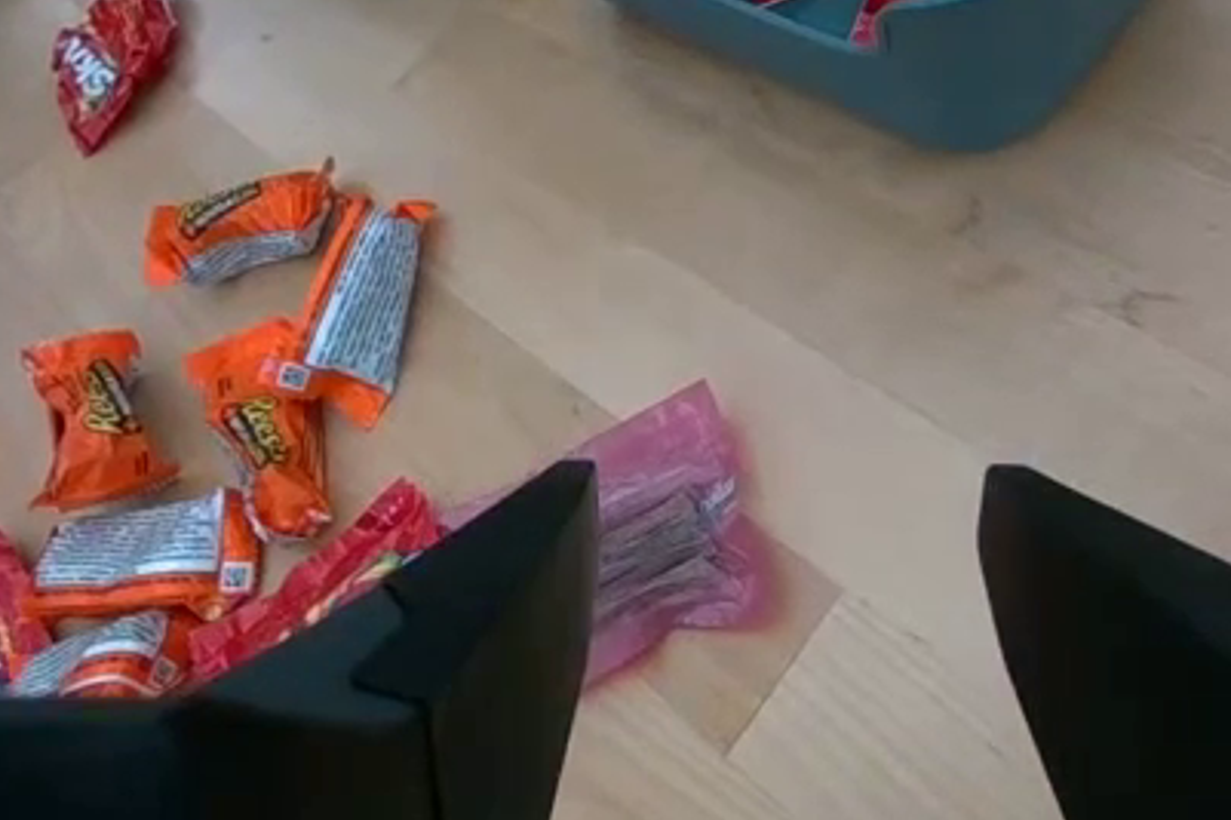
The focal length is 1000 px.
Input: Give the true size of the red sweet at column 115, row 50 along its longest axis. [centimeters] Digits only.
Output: 6.4
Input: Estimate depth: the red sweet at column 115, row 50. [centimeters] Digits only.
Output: 42.1
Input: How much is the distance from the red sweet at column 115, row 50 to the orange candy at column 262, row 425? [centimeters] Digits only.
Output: 22.5
